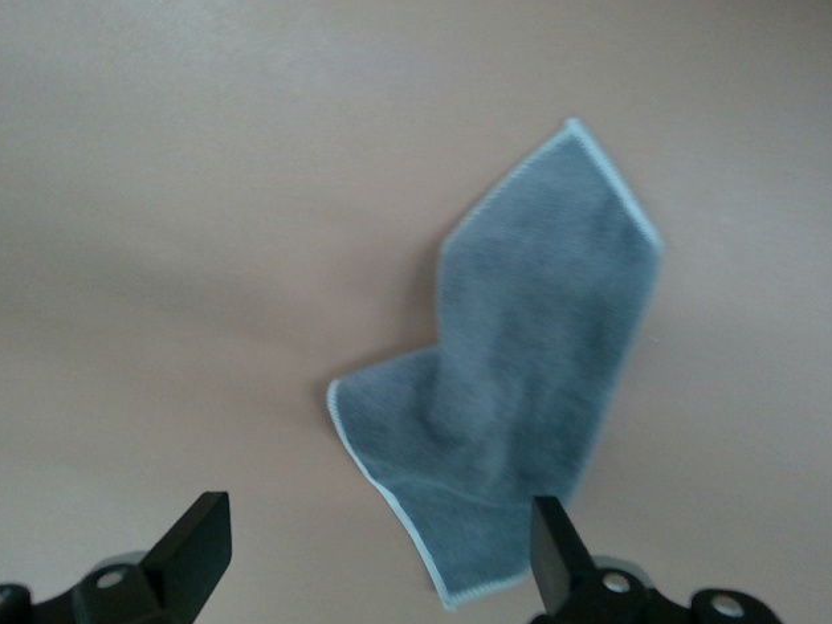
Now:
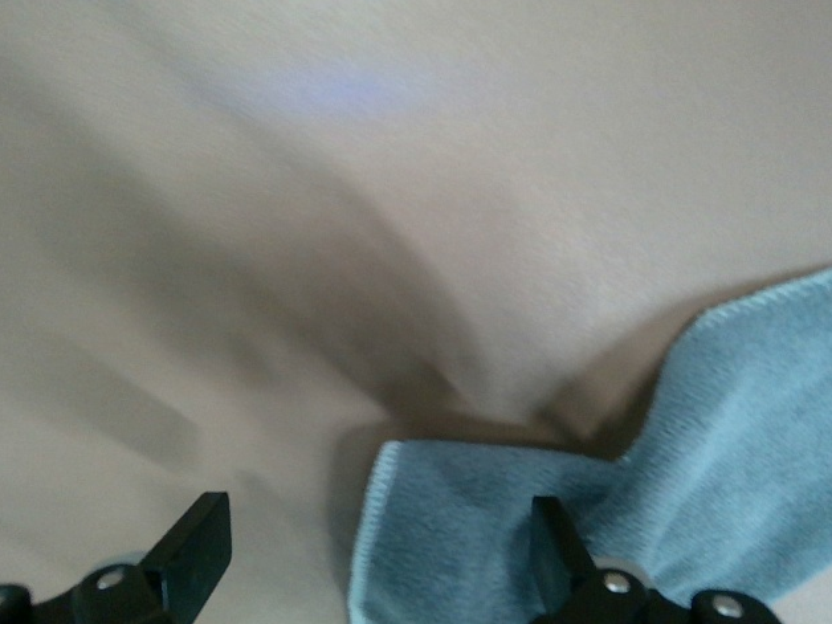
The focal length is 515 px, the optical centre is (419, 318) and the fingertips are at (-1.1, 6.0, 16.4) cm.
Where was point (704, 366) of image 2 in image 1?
[453, 287]
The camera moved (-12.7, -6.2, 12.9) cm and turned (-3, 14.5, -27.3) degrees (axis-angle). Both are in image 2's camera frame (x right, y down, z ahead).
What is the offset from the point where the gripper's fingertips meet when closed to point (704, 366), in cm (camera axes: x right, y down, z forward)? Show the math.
Match in image 1: (453, 287)
Lens distortion: small
Without the rotation = (453, 287) rotated by (3, -14.5, 27.3) degrees = (343, 249)
Disparity in x = 343 - 704 = -361 px
Pixels from centre = 343 - 419 = -76 px
Depth = (focal length * move right - pixels from centre * move ahead) / disparity = (515 * (-12.7) - (-76) * 12.9) / (-361) = (-6540.5 - (-980.4)) / (-361) = -5560.1 / (-361) = 15.4 cm
Right of the camera = (x - centre x) * depth / focal length = (704 - 419) * 15.4 / 515 = 8.5 cm
Down from the camera = (y - centre y) * depth / focal length = (366 - 318) * 15.4 / 515 = 1.4 cm
Offset = (right, down, depth) - fingertips = (8.5, 1.4, 15.4) - (-1.1, 6.0, 16.4) = (9.6, -4.6, -1.0) cm
Is that point where the fingertips would close? no
